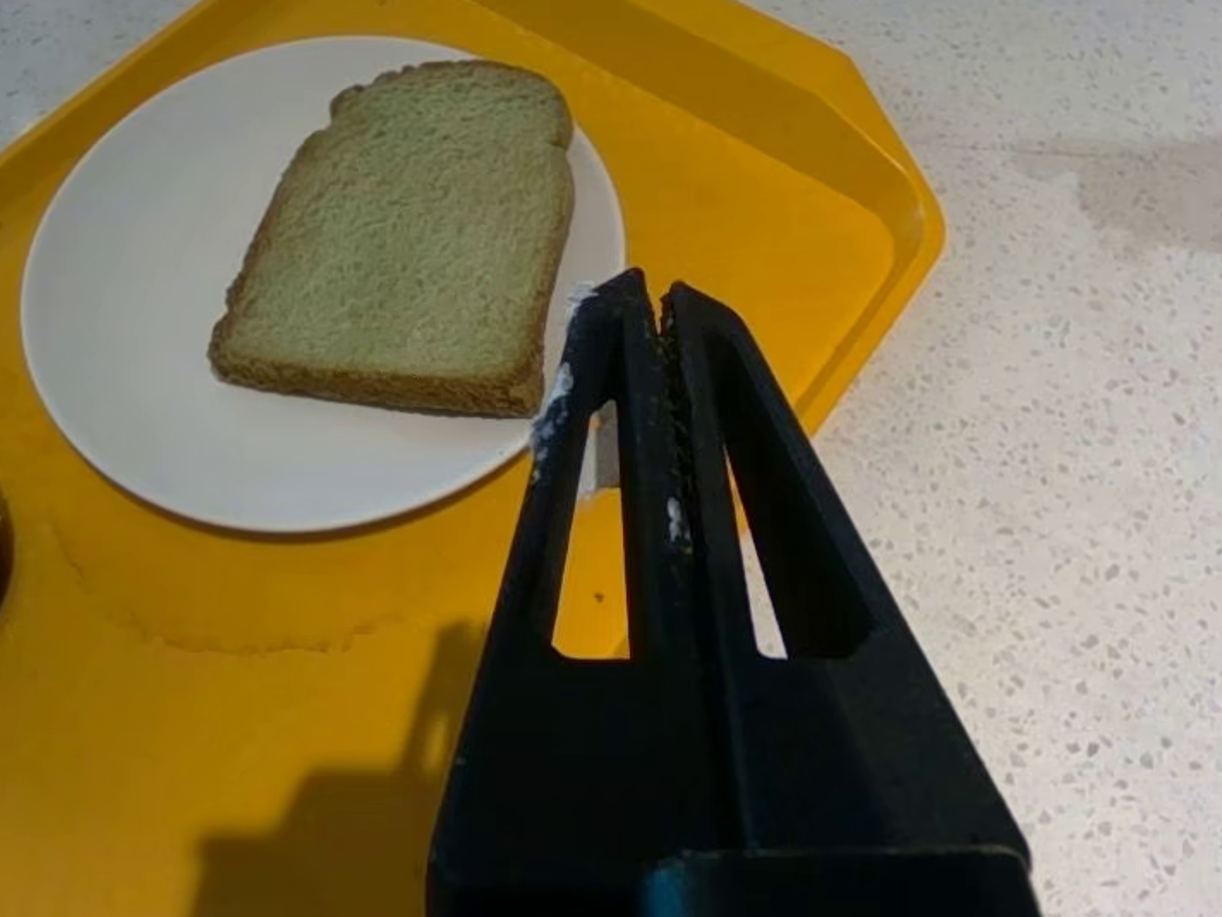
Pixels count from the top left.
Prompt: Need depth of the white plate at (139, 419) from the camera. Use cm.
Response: Its depth is about 35.0 centimetres.

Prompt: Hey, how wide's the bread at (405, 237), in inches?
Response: About 4.0 inches across.

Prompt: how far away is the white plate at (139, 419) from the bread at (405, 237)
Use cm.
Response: approx 10.1 centimetres

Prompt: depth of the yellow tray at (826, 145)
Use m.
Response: 0.409 metres.

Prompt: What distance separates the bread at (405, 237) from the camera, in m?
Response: About 0.365 metres.

